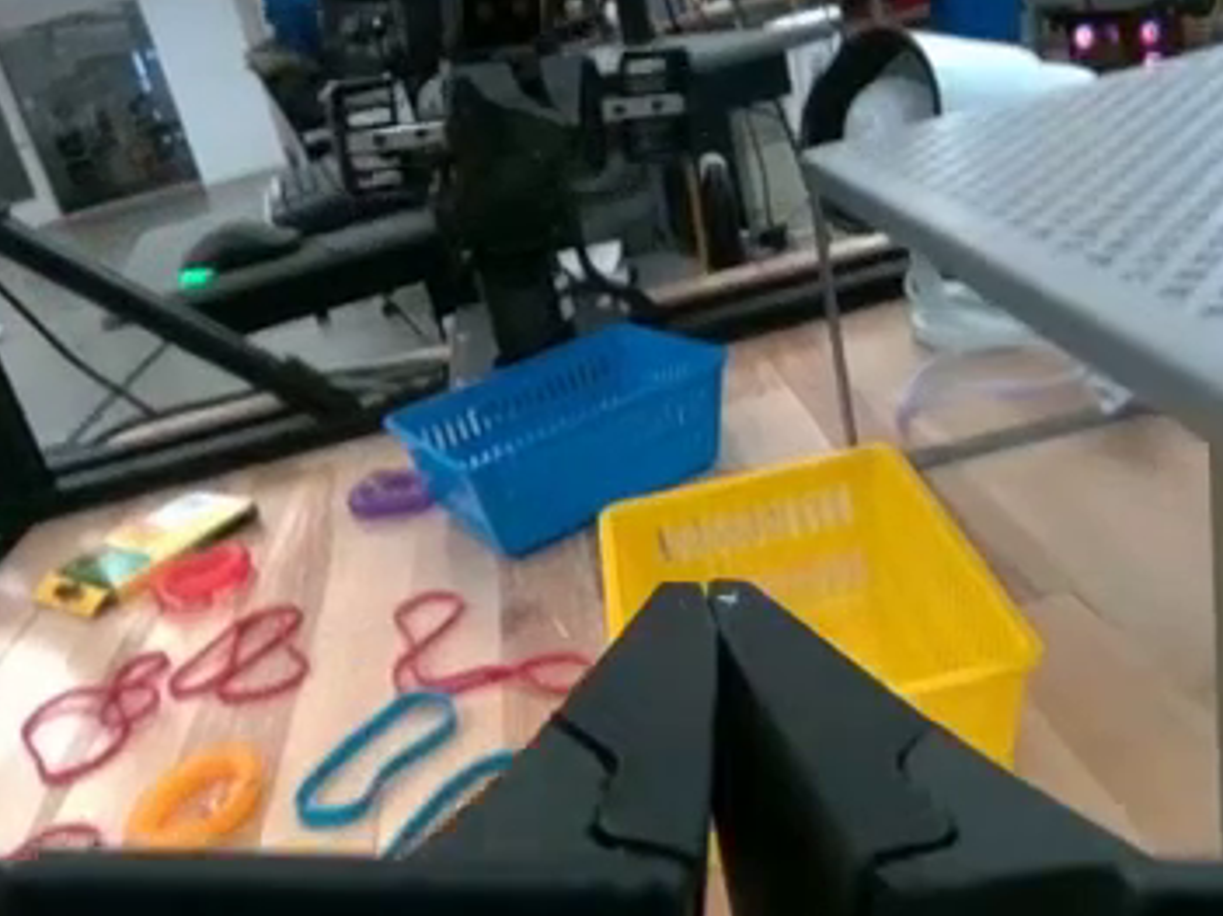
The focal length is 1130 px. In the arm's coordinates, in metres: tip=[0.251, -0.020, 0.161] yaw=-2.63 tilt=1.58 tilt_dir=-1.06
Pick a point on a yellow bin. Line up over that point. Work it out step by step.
Yellow bin: pixel (831, 531)
Going straight down, the gripper lands: below the picture
Error right in the picture: about 0.045 m
Error up in the picture: about 0.280 m
Picture right, in the arm's axes = (cos(yaw), sin(yaw)) = (cos(-2.63), sin(-2.63)) = (-0.872, -0.490)
Picture up, in the arm's axes = (-sin(yaw), cos(yaw)) = (0.490, -0.872)
Move = error right * picture right + error up * picture up = 0.045 * (-0.872, -0.490) + 0.280 * (0.490, -0.872) = (0.098, -0.266) m
Goal = tip + move = (0.251, -0.020) + (0.098, -0.266) = (0.349, -0.286) m
Length of the move = sqrt(0.098^2 + (-0.266)^2) = 0.283 m
Lined up already (within 0.02 m)? 0.283 >= 0.02, so no
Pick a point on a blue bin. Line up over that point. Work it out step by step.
Blue bin: pixel (583, 430)
Going straight down, the gripper lands: below the picture
Error right in the picture: about -0.048 m
Error up in the picture: about 0.407 m
Picture right, in the arm's axes = (cos(yaw), sin(yaw)) = (cos(-2.63), sin(-2.63)) = (-0.872, -0.490)
Picture up, in the arm's axes = (-sin(yaw), cos(yaw)) = (0.490, -0.872)
Move = error right * picture right + error up * picture up = -0.048 * (-0.872, -0.490) + 0.407 * (0.490, -0.872) = (0.241, -0.331) m
Goal = tip + move = (0.251, -0.020) + (0.241, -0.331) = (0.492, -0.351) m
Length of the move = sqrt(0.241^2 + (-0.331)^2) = 0.409 m
Lined up already (within 0.02 m)? 0.409 >= 0.02, so no
